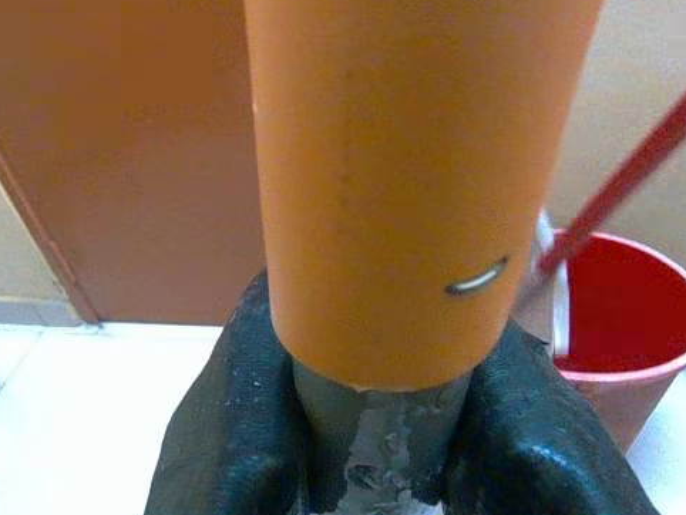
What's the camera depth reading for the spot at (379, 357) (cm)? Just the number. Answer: 5.7
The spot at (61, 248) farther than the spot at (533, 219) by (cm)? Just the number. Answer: 99.8
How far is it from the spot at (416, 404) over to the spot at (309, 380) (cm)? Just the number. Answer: 1.2
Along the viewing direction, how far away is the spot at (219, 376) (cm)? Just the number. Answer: 6.4
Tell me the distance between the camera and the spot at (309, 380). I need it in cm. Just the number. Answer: 6.2
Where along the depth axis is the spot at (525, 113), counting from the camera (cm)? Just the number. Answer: 5.1
